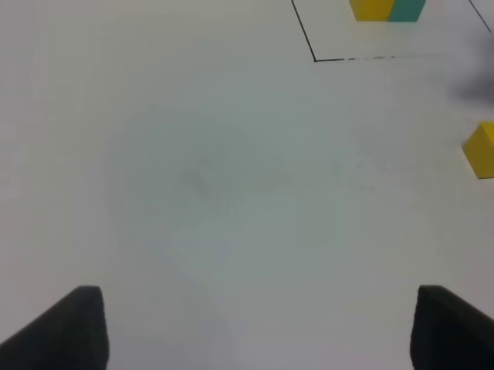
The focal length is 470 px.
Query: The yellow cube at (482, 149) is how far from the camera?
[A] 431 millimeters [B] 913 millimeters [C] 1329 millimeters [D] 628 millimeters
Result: A
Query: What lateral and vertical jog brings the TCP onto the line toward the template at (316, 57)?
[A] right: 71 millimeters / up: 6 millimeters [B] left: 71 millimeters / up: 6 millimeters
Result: A
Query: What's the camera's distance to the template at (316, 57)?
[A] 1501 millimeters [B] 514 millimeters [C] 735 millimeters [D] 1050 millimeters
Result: B
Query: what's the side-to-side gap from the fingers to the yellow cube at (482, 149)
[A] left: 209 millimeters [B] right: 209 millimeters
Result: B
